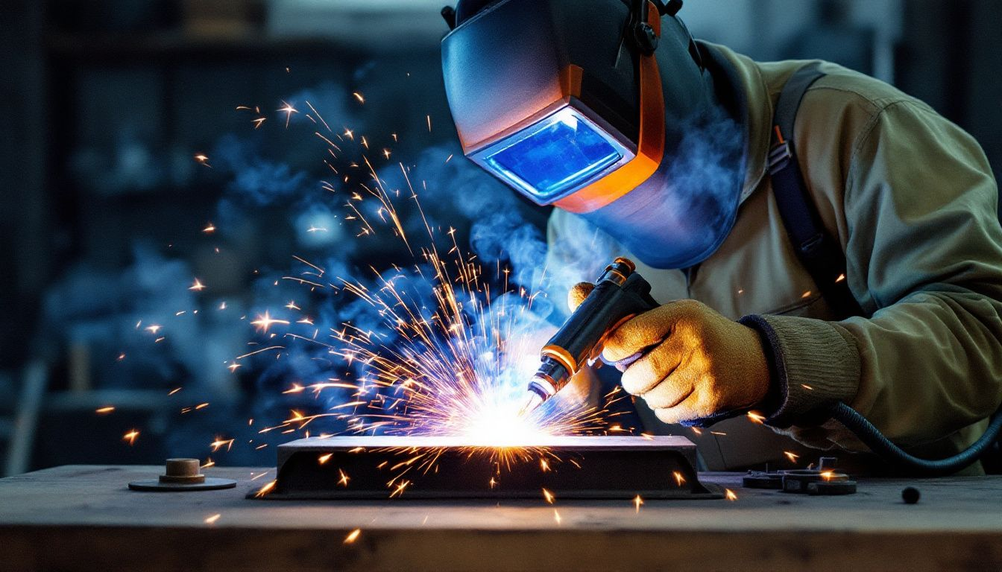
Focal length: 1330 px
Is the metal workpiece at (488, 468) further away from the camera than the blue helmet lens? Return a boolean. False
Can you tell how far the round metal disc at (181, 487) is from the camera? I need it in cm. About 96.9 cm
Could you estimate how far the yellow welding glove is from the camera? I need it in cm. About 101.9 cm
Camera-to-welding torch at (588, 330) range? I need it in cm. About 101.9 cm
nearer the camera? the point at (744, 272) or the point at (523, 491) The point at (523, 491)
